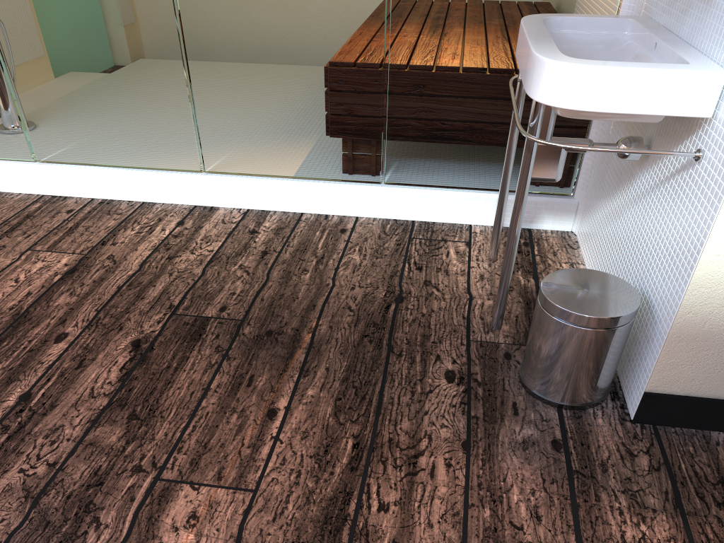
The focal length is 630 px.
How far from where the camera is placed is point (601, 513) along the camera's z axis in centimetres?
125

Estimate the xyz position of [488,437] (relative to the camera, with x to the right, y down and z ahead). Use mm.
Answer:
(288, 319, 1420)

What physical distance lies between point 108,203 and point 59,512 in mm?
1509

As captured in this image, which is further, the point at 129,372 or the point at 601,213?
the point at 601,213

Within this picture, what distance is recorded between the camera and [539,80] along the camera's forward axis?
124 centimetres

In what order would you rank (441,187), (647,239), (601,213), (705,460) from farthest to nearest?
(441,187) → (601,213) → (647,239) → (705,460)

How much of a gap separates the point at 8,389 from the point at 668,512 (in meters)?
1.52

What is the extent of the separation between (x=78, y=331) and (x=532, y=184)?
1.56m

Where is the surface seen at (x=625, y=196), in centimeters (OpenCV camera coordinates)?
(72, -27, 170)

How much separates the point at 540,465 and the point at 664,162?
0.74 metres

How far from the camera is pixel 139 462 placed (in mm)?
1353

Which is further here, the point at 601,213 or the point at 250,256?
the point at 250,256

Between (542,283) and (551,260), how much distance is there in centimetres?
72

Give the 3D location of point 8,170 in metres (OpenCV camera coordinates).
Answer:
(-1.40, -0.50, 2.48)

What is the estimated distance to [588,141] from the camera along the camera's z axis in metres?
1.55

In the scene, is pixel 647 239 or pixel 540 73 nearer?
pixel 540 73

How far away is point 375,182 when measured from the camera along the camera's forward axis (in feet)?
7.59

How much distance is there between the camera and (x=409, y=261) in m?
2.09

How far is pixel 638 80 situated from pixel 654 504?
0.83 metres

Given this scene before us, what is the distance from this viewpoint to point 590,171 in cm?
213

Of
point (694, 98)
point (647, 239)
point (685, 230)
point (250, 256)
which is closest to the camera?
point (694, 98)

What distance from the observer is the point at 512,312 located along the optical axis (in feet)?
6.03

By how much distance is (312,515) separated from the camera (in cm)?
125
